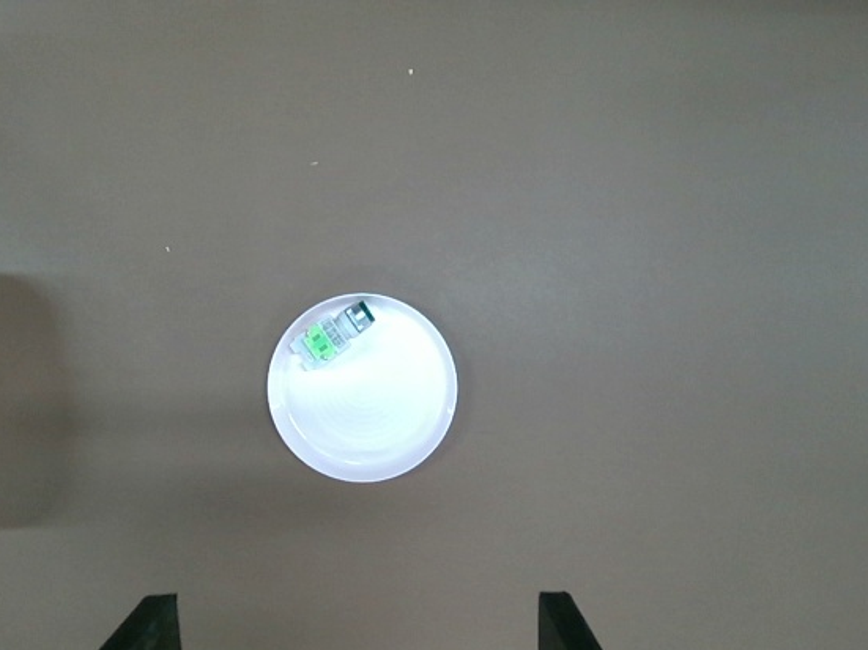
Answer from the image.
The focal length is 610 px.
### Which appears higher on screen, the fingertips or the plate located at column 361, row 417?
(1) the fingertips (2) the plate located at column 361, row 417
(2)

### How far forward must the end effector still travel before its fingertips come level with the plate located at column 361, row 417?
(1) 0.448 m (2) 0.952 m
(1)

